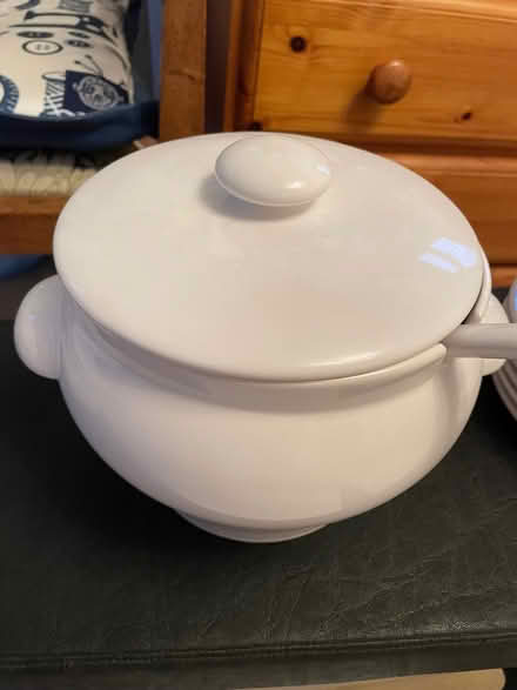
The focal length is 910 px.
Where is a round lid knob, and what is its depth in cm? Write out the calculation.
Location: (273, 171)
Edges: (215, 166), (330, 175)
Span in the image = √((330 − 215)² + (175 − 166)²) = 115 px
Physical span ≈ 6.6 cm
Depth = focal length × physical span / span in the image = 910 × 6.6 / 115 = 52.2 cm
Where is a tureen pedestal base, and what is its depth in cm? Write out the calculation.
Location: (250, 531)
Edges: (181, 516), (326, 526)
Span in the image = √((326 − 181)² + (526 − 516)²) = 145 px
Physical span ≈ 9.7 cm
Depth = focal length × physical span / span in the image = 910 × 9.7 / 145 = 60.9 cm
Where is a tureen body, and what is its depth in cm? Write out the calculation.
Location: (262, 332)
Edges: (19, 310), (498, 363)
Span in the image = √((498 − 19)² + (363 − 310)²) = 482 px
Physical span ≈ 27.0 cm
Depth = focal length × physical span / span in the image = 910 × 27.0 / 482 = 51.0 cm
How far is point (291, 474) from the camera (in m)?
0.50
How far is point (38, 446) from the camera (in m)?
0.70
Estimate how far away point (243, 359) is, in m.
0.48
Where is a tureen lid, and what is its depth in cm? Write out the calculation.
Location: (269, 256)
Edges: (54, 239), (481, 274)
Span in the image = √((481 − 54)² + (274 − 239)²) = 428 px
Physical span ≈ 24.3 cm
Depth = focal length × physical span / span in the image = 910 × 24.3 / 428 = 51.7 cm
